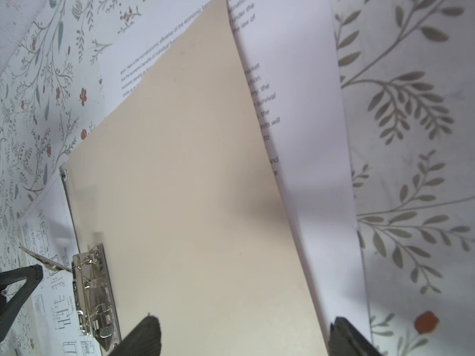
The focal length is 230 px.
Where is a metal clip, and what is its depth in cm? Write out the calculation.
Pixel: (91, 284)
Edge pixels: (75, 303), (112, 296)
Apparent size = sqrt((112 - 75)^2 + (303 - 296)^2) = 38 px
Actual size ≈ 3.7 cm
Depth = focal length * actual size / apparent size = 230 * 3.7 / 38 = 22.4 cm
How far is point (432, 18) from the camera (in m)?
0.090
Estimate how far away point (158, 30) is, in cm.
17.8
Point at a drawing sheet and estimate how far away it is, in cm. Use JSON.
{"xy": [283, 31], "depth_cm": 12.3}
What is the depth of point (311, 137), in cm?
11.7
